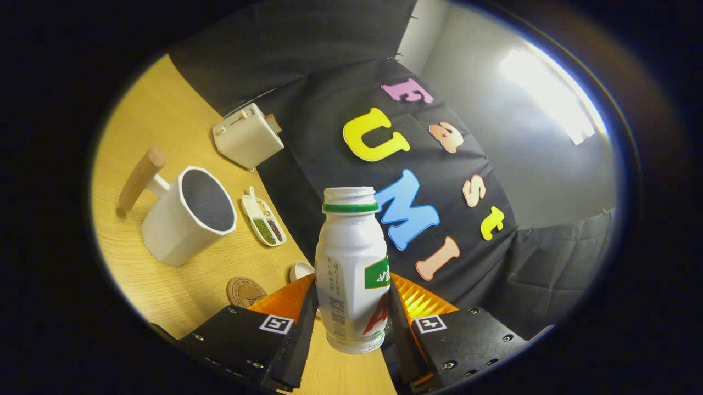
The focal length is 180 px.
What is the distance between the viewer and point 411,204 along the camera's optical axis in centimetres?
72.2

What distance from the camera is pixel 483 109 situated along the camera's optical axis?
2.727ft

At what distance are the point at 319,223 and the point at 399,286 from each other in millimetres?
587

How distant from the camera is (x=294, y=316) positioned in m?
0.075

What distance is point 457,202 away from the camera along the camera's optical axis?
29.47 inches

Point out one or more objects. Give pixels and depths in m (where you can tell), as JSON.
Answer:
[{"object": "wooden table", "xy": [165, 109]}, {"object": "white toaster", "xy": [247, 135], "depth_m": 0.367}, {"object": "round brown coaster", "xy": [245, 291], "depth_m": 0.186}, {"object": "white cup", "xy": [186, 216]}, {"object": "small white bowl", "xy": [302, 270], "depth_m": 0.381}, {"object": "white bottle", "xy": [351, 263], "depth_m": 0.098}]

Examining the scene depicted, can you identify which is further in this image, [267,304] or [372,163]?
[372,163]

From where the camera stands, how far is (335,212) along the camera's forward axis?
0.103 metres

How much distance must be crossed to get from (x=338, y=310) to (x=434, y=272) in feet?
2.538

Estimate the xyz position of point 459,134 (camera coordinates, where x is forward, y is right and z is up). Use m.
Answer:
(0.775, 0.556, 0.427)

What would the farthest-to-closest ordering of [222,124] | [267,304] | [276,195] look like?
[276,195] > [222,124] > [267,304]

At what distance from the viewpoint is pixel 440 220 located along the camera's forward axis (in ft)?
2.406

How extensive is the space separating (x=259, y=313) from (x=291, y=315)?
0.061ft

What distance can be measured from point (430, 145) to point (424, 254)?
1.875ft

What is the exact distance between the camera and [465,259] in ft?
2.422

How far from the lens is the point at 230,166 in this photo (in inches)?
15.54

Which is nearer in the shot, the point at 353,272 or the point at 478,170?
the point at 353,272

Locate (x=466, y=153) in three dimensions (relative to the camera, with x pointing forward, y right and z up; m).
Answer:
(0.773, 0.575, 0.301)
